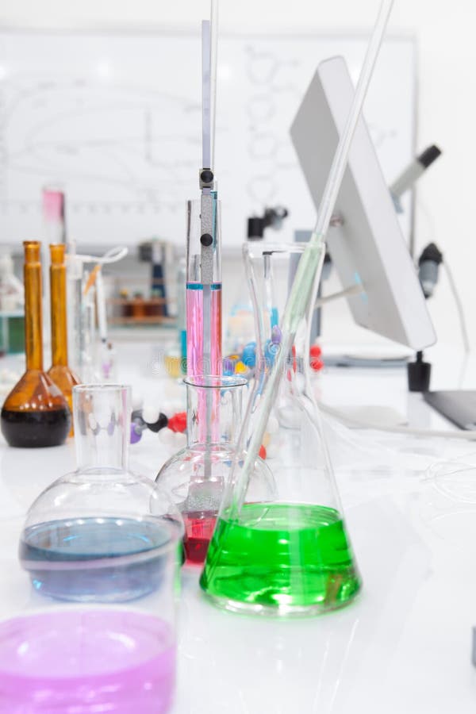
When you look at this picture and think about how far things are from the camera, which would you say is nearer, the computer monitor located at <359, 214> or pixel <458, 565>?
pixel <458, 565>
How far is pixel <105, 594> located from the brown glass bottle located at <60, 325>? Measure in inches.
22.4 inches
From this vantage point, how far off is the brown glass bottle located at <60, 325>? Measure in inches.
49.8 inches
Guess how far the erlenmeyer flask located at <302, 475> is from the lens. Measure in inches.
31.9 inches
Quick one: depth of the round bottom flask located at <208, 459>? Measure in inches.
34.0 inches
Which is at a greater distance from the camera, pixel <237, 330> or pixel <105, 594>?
pixel <237, 330>
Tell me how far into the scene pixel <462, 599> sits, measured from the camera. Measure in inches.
32.6 inches
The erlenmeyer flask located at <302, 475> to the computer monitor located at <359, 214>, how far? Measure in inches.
19.5 inches
